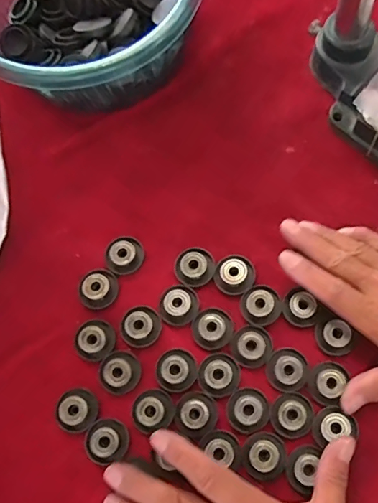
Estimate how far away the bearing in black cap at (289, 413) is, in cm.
35.8
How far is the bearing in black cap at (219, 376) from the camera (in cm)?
36.7
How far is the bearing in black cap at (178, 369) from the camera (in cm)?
37.0
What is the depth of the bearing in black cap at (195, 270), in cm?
39.1
